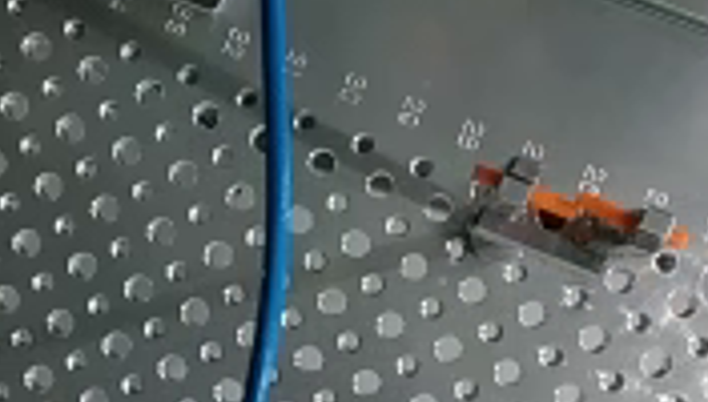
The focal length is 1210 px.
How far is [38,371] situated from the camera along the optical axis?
1.269 ft

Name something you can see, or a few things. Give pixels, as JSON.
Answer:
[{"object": "orange-tipped clip", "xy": [573, 223]}]

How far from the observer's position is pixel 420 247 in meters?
0.39

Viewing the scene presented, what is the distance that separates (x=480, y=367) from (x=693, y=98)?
4.13 inches

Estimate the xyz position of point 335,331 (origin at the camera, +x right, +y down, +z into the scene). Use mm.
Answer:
(-6, 42, 385)

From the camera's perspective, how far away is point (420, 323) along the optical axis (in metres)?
0.39

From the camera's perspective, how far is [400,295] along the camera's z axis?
38.5 cm

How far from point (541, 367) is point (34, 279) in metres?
0.17

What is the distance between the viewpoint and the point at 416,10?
0.39 meters

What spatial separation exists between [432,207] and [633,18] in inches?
3.28

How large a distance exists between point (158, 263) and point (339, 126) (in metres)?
0.07

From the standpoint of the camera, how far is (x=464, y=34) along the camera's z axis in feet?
1.28

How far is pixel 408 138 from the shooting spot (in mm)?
388

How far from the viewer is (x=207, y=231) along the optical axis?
0.39m

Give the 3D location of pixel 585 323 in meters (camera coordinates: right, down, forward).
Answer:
(0.072, 0.039, 0.384)
